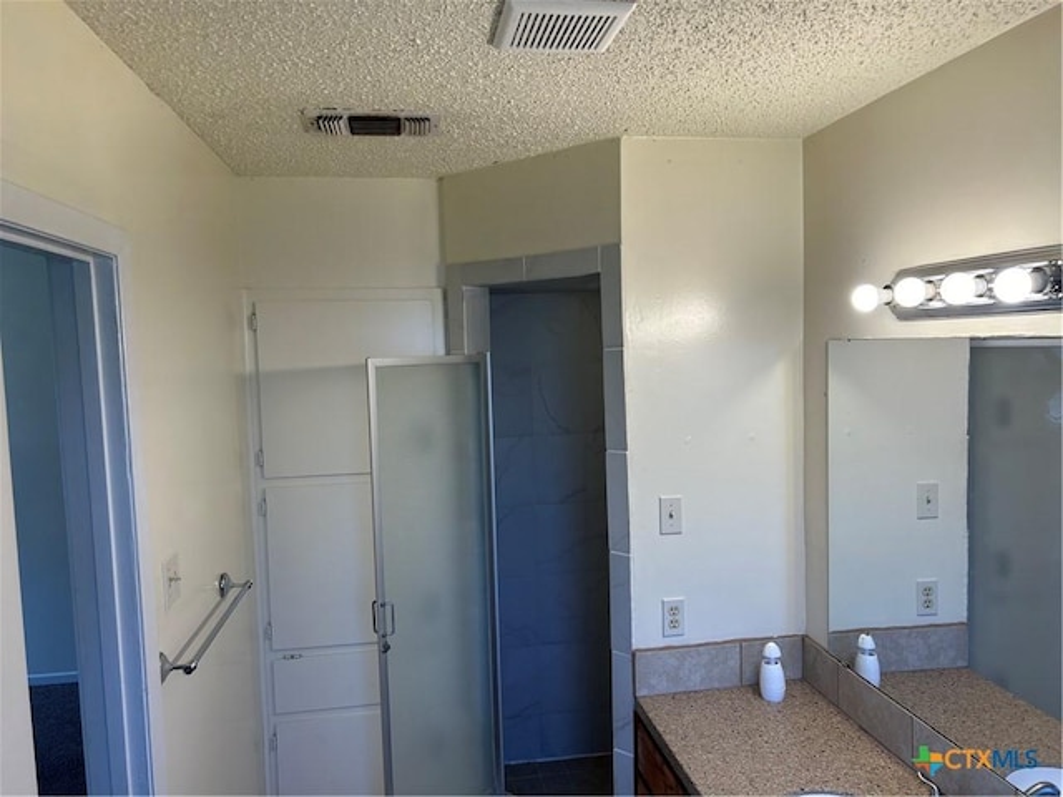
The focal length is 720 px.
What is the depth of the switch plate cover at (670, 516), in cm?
230.7
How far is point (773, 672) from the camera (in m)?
2.23
